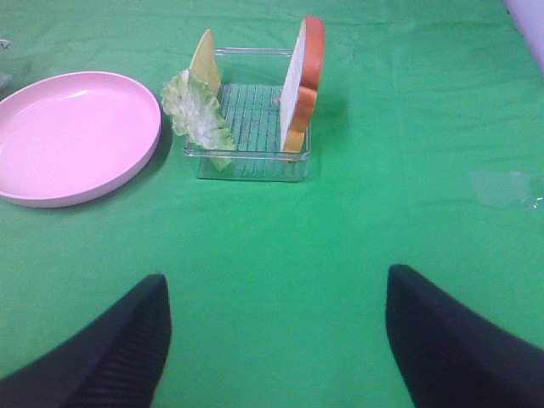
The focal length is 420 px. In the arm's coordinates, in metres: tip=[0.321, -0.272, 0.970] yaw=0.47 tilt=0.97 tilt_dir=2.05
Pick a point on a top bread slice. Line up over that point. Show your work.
Top bread slice: pixel (299, 91)
Going straight down, the gripper lands: below the picture
Gap right in the picture ≈ 0.032 m
Gap up in the picture ≈ 0.270 m
Picture right, in the arm's axes = (cos(yaw), sin(yaw)) = (cos(0.47), sin(0.47)) = (0.892, 0.453)
Picture up, in the arm's axes = (-sin(yaw), cos(yaw)) = (-0.453, 0.892)
Move = gap right * picture right + gap up * picture up = 0.032 * (0.892, 0.453) + 0.270 * (-0.453, 0.892) = (-0.094, 0.255) m
Goal = tip + move = (0.321, -0.272) + (-0.094, 0.255) = (0.227, -0.017) m
Distance to move = sqrt((-0.094)^2 + 0.255^2) = 0.272 m
Already lined up (within 0.02 m)? 0.272 >= 0.02, so no
